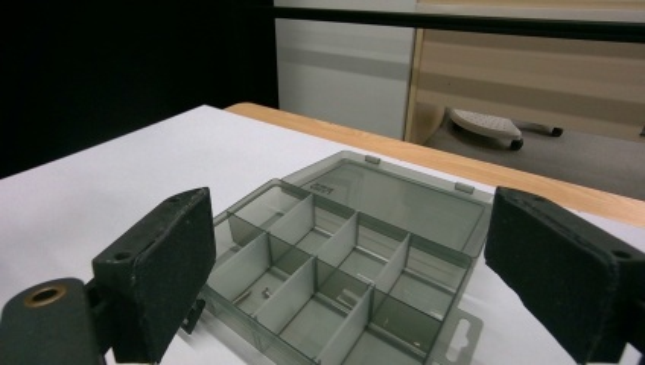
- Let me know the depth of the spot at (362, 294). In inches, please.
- 9.0 in
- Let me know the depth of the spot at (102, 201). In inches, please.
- 14.8 in
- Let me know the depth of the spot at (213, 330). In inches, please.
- 9.4 in
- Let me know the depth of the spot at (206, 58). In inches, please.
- 50.1 in
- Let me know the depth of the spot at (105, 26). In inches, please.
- 37.0 in
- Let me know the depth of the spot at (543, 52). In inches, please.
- 43.1 in
